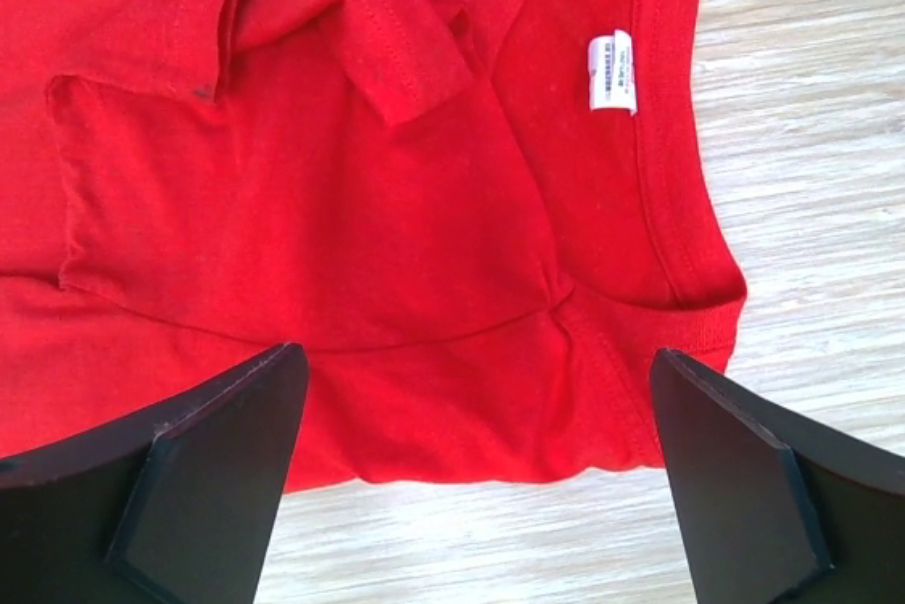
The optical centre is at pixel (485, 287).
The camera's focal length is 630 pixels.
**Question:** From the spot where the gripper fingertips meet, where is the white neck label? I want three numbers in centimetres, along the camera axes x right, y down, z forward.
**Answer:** (4.7, -10.1, 7.5)

